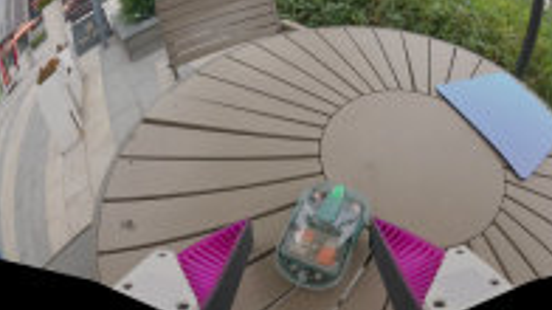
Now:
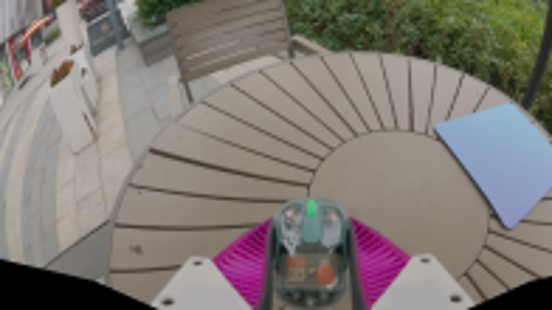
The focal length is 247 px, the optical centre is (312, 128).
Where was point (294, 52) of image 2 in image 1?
[285, 31]
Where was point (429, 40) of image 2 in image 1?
[415, 27]
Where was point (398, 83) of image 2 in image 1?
[395, 51]
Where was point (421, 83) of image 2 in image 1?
[417, 52]
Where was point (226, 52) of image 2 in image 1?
[215, 36]
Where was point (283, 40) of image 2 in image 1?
[272, 24]
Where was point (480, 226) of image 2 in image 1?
[496, 179]
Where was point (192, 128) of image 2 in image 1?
[187, 96]
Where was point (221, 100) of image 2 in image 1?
[216, 69]
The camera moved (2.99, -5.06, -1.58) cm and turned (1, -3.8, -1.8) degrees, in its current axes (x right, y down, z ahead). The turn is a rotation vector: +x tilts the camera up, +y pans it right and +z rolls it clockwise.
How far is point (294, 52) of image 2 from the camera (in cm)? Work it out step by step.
In image 1: (285, 31)
Lens distortion: too large to triangulate
Estimated depth ~ 101.4 cm
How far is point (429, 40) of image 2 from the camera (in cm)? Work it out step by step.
In image 1: (415, 27)
Lens distortion: too large to triangulate
Estimated depth ~ 155.5 cm
